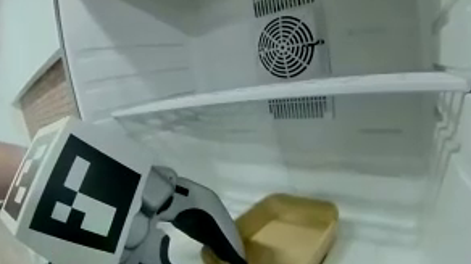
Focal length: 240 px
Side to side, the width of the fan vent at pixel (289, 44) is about 8.0 cm.
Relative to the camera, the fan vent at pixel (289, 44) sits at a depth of 30.4 cm.
